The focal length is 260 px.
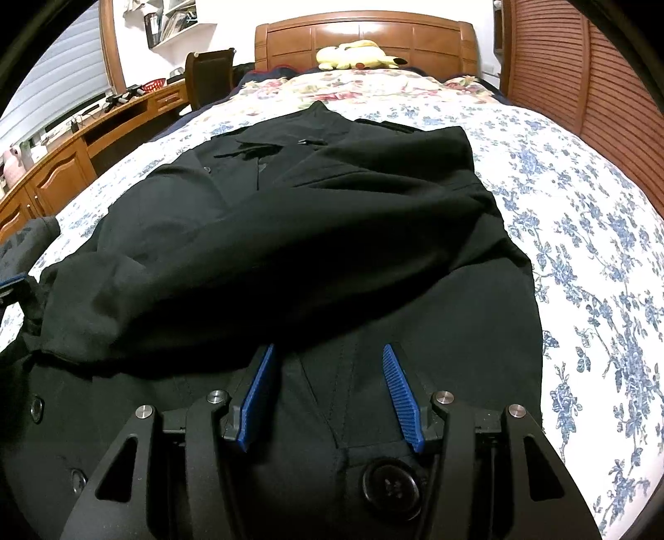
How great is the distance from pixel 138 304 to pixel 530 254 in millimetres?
258

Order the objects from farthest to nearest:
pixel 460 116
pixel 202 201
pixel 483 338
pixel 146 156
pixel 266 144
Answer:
pixel 146 156
pixel 460 116
pixel 266 144
pixel 202 201
pixel 483 338

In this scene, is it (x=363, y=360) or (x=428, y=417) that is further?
(x=363, y=360)

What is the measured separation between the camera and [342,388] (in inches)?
4.96

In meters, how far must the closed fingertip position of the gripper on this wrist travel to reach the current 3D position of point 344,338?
0.02

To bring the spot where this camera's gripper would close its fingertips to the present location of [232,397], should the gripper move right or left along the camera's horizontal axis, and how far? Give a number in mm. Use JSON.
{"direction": "left", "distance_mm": 37}

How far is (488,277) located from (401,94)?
0.93 metres

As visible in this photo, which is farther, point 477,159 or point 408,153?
point 477,159

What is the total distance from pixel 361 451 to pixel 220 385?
0.09 metres

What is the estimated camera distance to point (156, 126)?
3.676 ft

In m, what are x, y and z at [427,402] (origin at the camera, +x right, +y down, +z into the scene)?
(0.034, 0.041, 0.080)

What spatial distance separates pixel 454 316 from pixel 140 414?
165 mm

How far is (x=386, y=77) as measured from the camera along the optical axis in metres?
0.95

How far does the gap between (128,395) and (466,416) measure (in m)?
0.18

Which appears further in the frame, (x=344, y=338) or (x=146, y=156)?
(x=146, y=156)

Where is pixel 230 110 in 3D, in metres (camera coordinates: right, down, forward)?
(-0.390, -0.673, 0.759)

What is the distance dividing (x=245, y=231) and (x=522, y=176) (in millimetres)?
295

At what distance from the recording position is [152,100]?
100.1cm

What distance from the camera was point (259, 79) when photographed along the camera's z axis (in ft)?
3.63

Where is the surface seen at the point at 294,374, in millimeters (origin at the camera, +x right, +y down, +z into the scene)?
(-20, 47, 130)

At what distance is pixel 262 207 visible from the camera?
12.5cm

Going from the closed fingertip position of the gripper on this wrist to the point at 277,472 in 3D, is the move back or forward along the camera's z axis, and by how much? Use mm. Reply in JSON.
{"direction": "back", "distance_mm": 39}

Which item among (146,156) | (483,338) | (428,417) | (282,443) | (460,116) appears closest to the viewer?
(428,417)

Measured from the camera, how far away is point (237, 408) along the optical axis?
75mm

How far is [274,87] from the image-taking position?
101.2cm

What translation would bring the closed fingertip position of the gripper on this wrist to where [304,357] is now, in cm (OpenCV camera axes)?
(-1.6, 0.3, 0.8)

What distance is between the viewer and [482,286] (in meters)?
0.15
